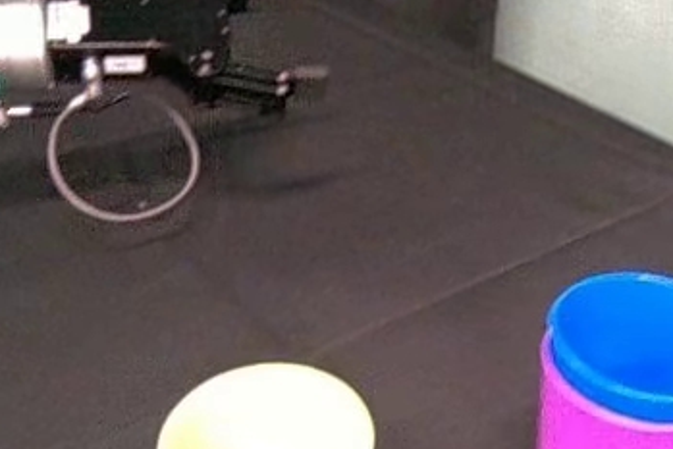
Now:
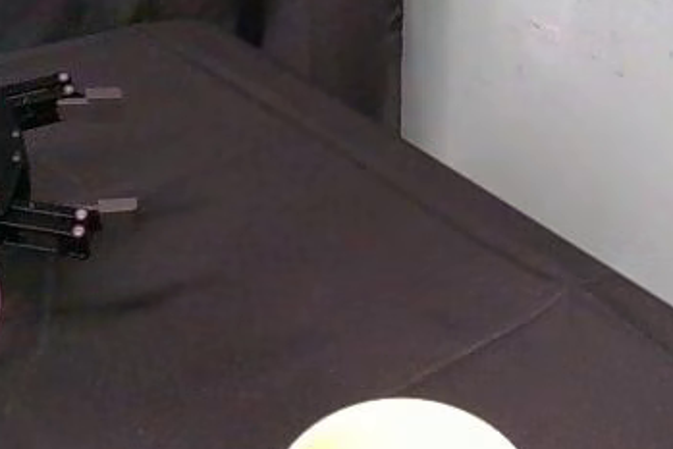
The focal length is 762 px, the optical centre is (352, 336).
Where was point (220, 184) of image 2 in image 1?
[357, 99]
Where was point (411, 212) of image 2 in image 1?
[535, 124]
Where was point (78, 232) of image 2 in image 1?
[280, 91]
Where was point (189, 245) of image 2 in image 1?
[338, 144]
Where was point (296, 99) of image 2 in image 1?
[412, 37]
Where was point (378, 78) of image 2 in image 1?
[473, 34]
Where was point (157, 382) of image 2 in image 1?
[331, 241]
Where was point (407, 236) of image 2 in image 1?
[534, 141]
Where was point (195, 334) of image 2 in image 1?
[358, 207]
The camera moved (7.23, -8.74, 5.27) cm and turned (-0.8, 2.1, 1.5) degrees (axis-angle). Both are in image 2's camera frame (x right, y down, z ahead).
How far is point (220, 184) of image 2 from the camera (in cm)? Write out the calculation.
Same point in image 1: (357, 99)
Lens distortion: small
Without the rotation = (357, 99) rotated by (0.8, -2.1, -1.5) degrees = (323, 87)
Parallax in x = 323 - 220 = 103 px
Pixels from centre = 323 - 352 = -29 px
Depth = (focal length × move right - pixels from centre × move ahead) / parallax = (762 × 7.23 - (-29) × 5.27) / 103 = (5509.26 - (-152.83)) / 103 = 5662.09 / 103 = 55.0 cm
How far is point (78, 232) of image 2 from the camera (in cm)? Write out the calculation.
Same point in image 1: (280, 91)
Lens distortion: small
Without the rotation = (280, 91) rotated by (0.8, -2.1, -1.5) degrees = (245, 80)
Parallax in x = 245 - 78 = 167 px
Pixels from centre = 245 - 352 = -107 px
Depth = (focal length × move right - pixels from centre × move ahead) / parallax = (762 × 7.23 - (-107) × 5.27) / 167 = (5509.26 - (-563.89)) / 167 = 6073.15 / 167 = 36.4 cm
